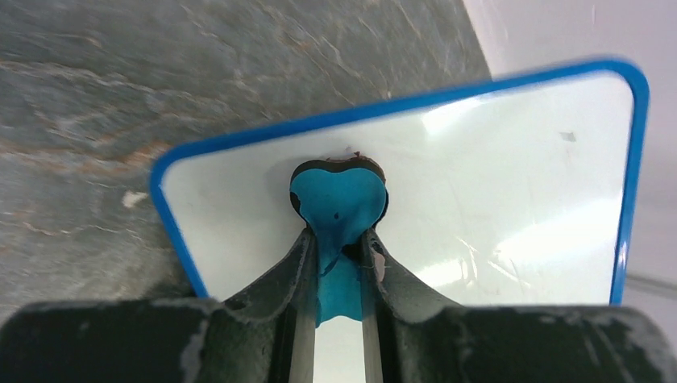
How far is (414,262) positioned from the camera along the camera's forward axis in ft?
0.526

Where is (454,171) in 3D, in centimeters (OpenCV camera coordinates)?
(4.8, -0.8, 14.2)

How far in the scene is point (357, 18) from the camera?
253 millimetres

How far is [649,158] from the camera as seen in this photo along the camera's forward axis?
463mm

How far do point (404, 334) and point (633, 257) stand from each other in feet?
3.014

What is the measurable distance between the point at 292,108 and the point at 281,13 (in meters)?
0.056

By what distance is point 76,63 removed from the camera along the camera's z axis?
14.6 centimetres

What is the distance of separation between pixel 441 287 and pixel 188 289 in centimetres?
13.6

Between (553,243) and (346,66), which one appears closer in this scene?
(553,243)

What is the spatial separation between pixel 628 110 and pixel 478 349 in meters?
0.150

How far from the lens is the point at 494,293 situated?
166 mm

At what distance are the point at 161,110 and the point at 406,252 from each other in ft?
0.448

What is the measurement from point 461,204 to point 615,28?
0.335m

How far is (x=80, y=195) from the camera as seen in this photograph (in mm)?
153

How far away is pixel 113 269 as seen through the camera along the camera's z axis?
166mm

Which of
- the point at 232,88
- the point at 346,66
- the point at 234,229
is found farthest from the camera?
the point at 346,66

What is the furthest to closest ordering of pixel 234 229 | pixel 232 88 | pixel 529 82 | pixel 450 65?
pixel 450 65, pixel 232 88, pixel 234 229, pixel 529 82

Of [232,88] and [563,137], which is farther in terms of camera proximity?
[232,88]

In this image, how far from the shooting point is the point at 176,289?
0.617ft

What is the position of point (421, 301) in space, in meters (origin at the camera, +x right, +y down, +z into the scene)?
(0.018, 0.024, 0.075)

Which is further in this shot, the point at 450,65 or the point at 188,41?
the point at 450,65

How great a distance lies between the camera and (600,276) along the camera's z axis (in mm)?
159

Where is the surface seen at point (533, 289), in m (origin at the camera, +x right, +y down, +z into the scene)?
(0.093, 0.047, 0.164)
